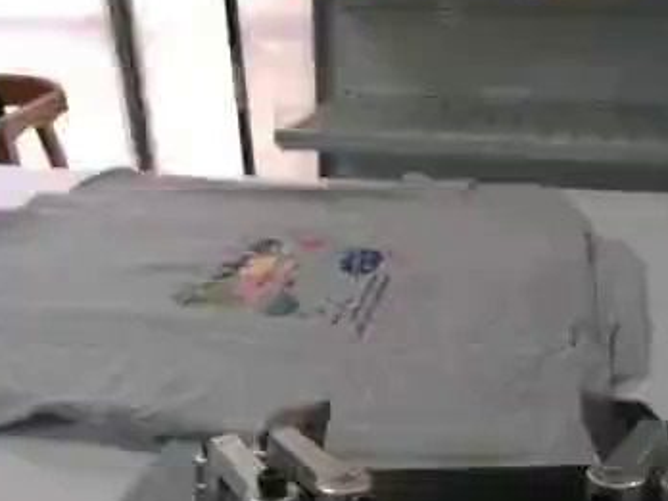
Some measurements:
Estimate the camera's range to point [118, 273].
Roughly 53 centimeters.

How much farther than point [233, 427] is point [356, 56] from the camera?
Roughly 126 centimeters.

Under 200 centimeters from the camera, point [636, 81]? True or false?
True.

